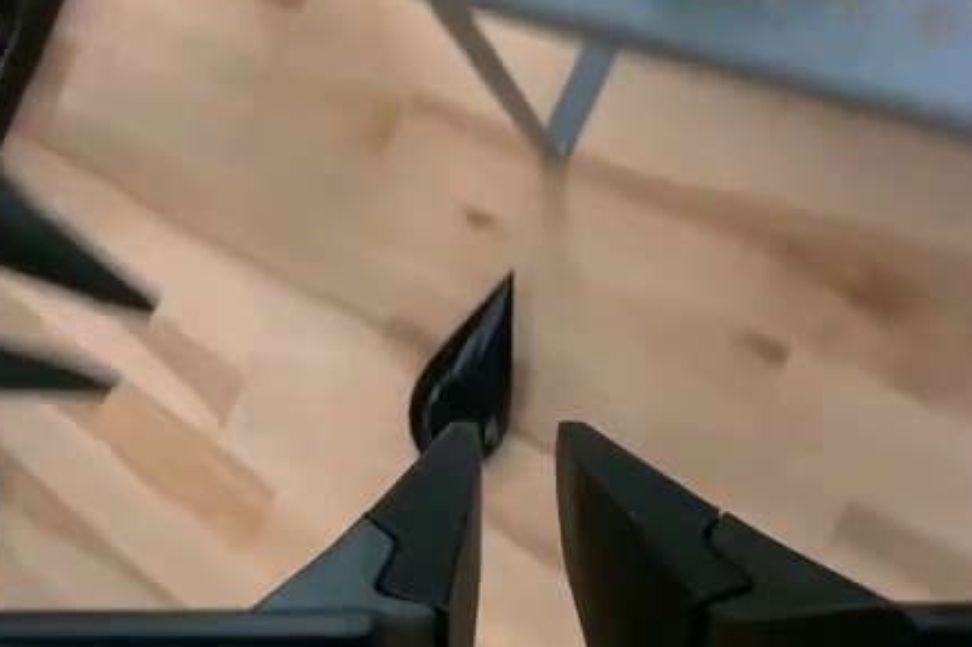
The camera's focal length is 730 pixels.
### How far must I translate sideways so my jaws align with the black teardrop plate located at (x=463, y=383)?
Compared with the fingertips, the black teardrop plate located at (x=463, y=383) sits off to the side by 0.4 inches to the left.

### how far do the fingers have to go forward to get to the black teardrop plate located at (x=463, y=383)
Projected onto the approach axis, the distance from the fingertips to the black teardrop plate located at (x=463, y=383) comes to 8.3 inches.

